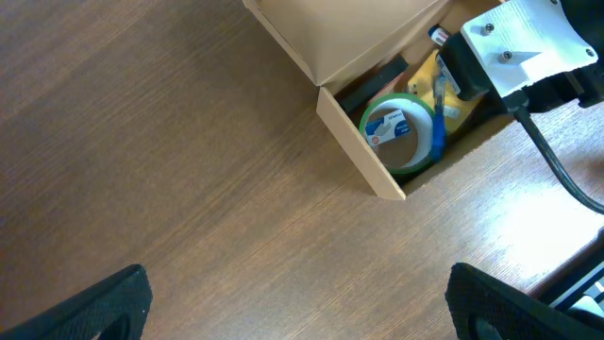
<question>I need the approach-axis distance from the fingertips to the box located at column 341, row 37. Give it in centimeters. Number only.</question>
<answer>25.1</answer>
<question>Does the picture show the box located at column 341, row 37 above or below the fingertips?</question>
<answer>above</answer>
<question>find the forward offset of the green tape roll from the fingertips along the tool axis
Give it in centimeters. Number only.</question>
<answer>27.4</answer>
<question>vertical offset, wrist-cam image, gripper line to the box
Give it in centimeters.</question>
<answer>up by 5.8</answer>
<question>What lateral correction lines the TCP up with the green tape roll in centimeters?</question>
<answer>right by 11.3</answer>
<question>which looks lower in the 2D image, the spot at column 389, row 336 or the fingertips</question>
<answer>the spot at column 389, row 336</answer>
